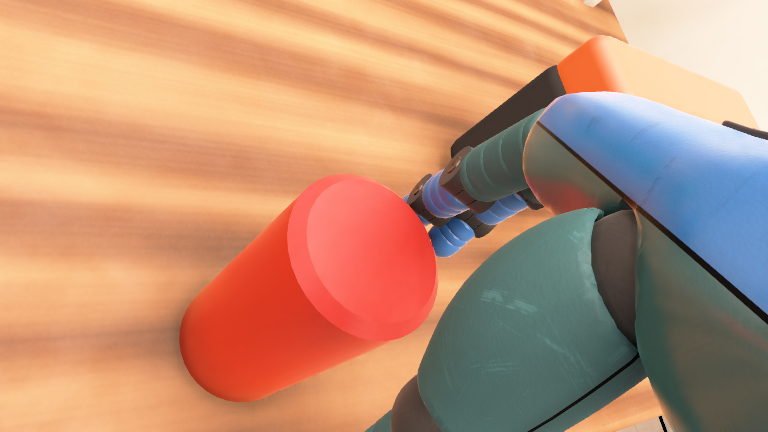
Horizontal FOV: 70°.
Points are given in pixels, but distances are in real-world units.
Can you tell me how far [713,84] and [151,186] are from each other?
34.5 cm

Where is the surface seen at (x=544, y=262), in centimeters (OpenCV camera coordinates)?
(2.4, 0.7, 8.4)

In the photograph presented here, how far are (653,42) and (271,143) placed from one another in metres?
1.442

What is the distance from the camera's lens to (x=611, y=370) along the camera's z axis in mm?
81

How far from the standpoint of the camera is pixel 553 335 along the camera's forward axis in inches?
3.21

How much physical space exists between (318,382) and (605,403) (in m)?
0.194

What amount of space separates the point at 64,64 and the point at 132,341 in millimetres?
134

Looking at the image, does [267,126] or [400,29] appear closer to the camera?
[267,126]

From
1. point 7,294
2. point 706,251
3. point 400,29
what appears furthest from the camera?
point 400,29

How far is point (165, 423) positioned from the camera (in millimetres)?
218

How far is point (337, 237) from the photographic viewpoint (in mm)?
164

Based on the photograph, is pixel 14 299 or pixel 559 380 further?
pixel 14 299

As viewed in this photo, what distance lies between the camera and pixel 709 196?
2.73 inches

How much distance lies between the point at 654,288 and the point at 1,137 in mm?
252

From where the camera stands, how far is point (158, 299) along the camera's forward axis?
23.6cm

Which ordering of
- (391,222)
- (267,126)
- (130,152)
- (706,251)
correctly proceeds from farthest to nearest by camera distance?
(267,126)
(130,152)
(391,222)
(706,251)

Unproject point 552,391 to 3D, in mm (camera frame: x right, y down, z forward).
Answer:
(26, 27, 84)

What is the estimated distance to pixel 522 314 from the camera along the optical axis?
84 mm

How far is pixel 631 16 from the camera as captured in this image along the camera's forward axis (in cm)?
150.4

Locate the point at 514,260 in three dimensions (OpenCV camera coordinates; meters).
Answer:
(0.021, 0.007, 0.088)

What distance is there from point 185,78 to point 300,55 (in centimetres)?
8.2

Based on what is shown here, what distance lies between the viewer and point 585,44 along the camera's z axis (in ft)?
0.970
